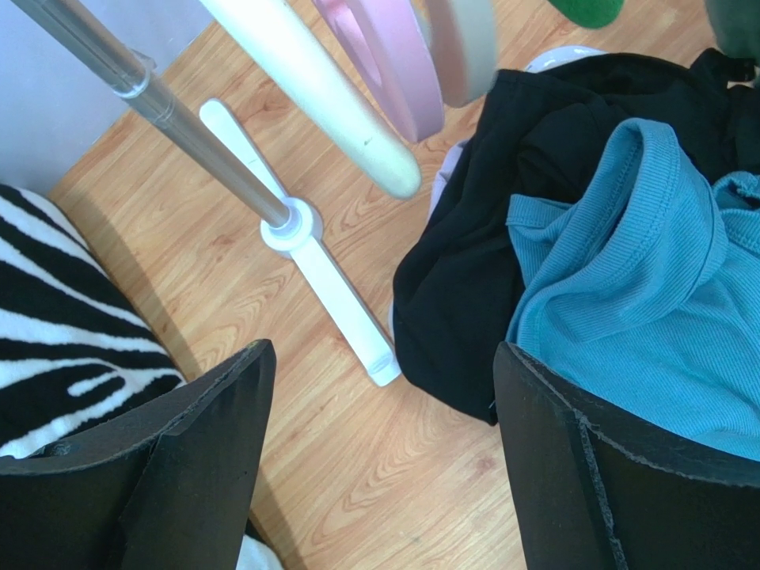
What's the camera's distance to the blue cloth at <701, 309> in mm? Number only. 263
The blue cloth at <701, 309>: left or right of the hand? right
